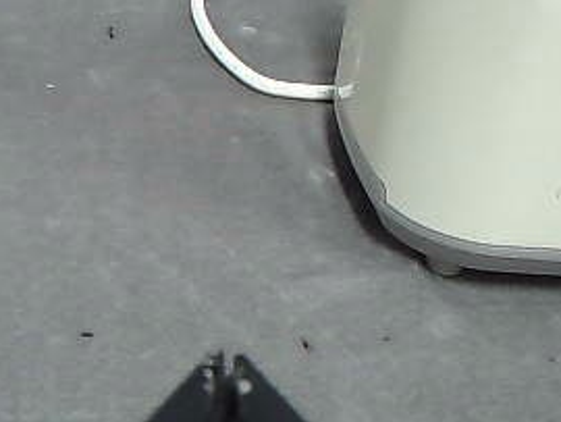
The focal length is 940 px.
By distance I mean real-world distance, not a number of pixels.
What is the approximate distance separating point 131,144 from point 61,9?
0.508ft

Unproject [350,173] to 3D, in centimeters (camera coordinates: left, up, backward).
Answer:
(-3.1, 1.7, -41.7)

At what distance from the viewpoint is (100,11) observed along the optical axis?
536 millimetres

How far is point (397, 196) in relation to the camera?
35.2 cm

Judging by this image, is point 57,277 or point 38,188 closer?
point 57,277

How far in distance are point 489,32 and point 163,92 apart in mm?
204

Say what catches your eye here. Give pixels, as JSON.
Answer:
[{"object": "white cord", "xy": [212, 40]}]

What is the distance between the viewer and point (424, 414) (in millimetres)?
303

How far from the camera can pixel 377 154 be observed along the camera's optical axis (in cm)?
36.4

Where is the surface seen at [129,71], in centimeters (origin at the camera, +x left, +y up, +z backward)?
(7.7, 7.1, -47.8)

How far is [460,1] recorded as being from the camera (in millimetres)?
304

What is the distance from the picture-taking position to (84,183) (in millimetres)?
391

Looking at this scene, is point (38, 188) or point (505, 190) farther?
point (38, 188)

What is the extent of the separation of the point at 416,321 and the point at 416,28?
103 millimetres

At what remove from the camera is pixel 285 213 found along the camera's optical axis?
38.8 centimetres

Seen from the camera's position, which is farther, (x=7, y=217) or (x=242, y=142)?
(x=242, y=142)

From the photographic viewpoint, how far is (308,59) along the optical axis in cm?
50.8

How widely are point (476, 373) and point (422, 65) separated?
0.105 meters
